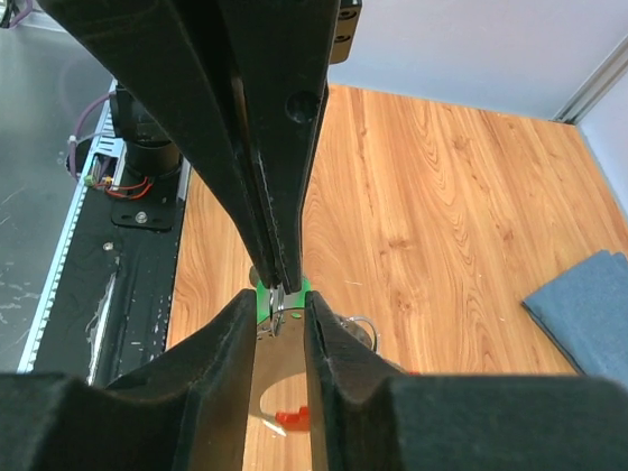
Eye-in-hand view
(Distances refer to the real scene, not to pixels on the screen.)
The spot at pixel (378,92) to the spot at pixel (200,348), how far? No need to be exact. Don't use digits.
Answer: seventy-five centimetres
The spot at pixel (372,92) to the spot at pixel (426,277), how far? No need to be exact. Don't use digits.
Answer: thirty-seven centimetres
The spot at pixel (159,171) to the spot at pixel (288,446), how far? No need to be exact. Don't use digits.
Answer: thirty-five centimetres
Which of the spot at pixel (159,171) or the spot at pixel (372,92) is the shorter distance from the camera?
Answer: the spot at pixel (159,171)
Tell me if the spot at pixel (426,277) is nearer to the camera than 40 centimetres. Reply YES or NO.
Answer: NO
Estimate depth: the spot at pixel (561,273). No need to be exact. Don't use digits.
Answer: sixty-four centimetres
